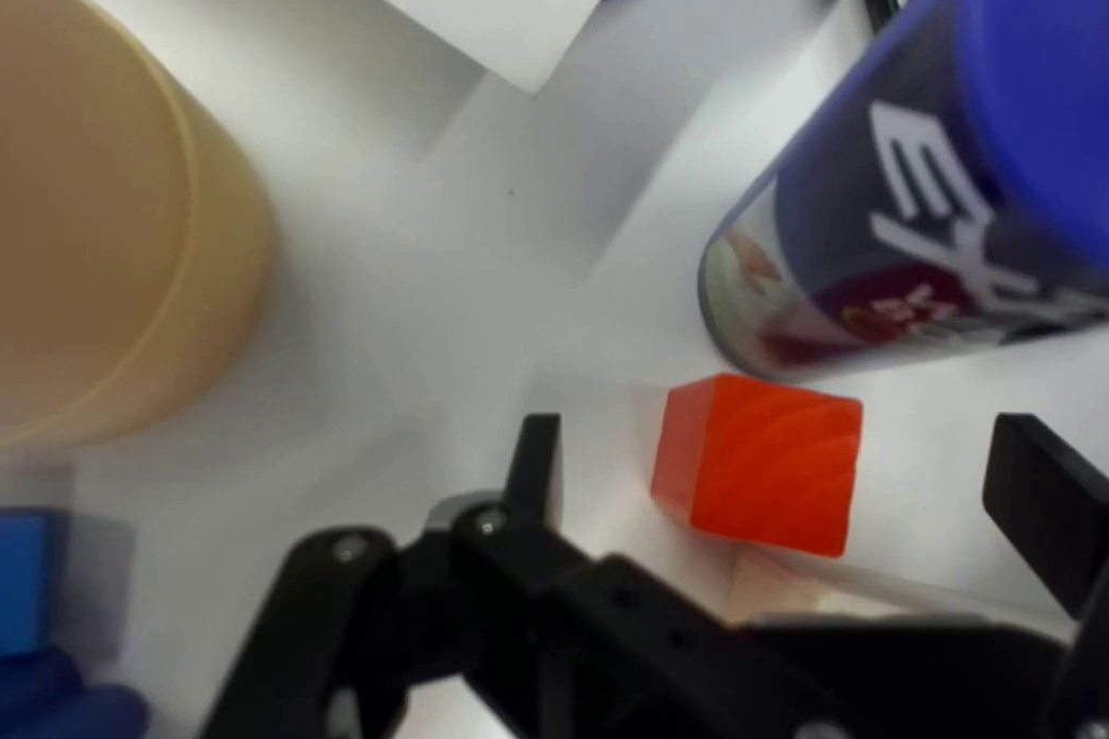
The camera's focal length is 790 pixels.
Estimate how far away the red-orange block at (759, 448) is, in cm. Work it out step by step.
True size ≈ 2.9 cm
Edges: (743, 540), (772, 383)
Size in the image = sqrt((772 - 743)^2 + (540 - 383)^2) = 160 px
Distance from the camera = focal length * true size / size in the image = 790 * 2.9 / 160 = 14.3 cm
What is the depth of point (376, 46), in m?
0.21
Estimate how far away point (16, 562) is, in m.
0.17
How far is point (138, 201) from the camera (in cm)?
13.3
